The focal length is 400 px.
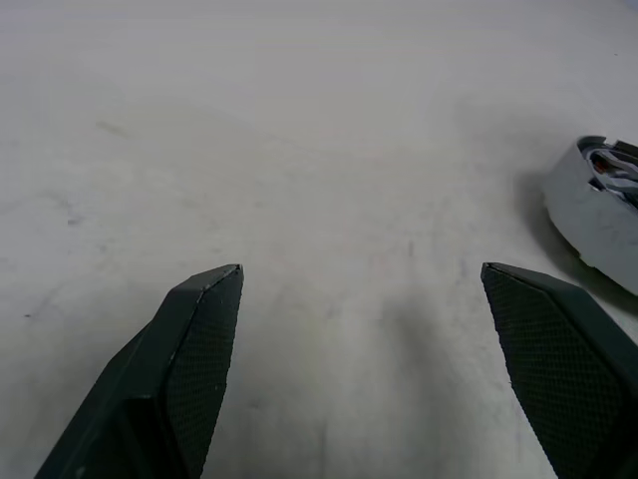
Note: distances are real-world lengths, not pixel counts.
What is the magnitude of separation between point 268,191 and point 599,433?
137mm

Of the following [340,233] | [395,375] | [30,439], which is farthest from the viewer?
[340,233]

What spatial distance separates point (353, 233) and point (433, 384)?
2.60 inches

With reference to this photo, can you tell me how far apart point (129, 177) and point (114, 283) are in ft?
0.175

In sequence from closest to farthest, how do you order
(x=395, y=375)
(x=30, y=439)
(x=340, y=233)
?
(x=30, y=439)
(x=395, y=375)
(x=340, y=233)

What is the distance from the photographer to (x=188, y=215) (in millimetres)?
154

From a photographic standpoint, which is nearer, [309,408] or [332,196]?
[309,408]

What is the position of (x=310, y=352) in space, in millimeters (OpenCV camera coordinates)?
(-3, 35, 123)

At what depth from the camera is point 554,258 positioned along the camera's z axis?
171mm

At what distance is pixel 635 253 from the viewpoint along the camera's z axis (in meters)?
0.141

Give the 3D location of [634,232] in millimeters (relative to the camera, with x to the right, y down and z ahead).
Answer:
(114, -3, 140)

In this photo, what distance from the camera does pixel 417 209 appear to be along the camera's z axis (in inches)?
7.04

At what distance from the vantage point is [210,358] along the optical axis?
7.7 cm

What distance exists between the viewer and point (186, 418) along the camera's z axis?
6.5 cm

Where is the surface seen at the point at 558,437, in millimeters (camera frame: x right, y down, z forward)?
(44, 36, 71)

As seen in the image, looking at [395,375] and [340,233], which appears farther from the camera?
[340,233]

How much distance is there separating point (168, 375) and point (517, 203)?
0.184 metres

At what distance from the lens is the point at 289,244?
15.4cm

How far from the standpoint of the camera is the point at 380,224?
16.9cm

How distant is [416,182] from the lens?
0.192 meters

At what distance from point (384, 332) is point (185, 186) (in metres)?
0.099

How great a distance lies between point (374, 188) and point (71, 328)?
132 mm

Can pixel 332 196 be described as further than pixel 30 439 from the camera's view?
Yes
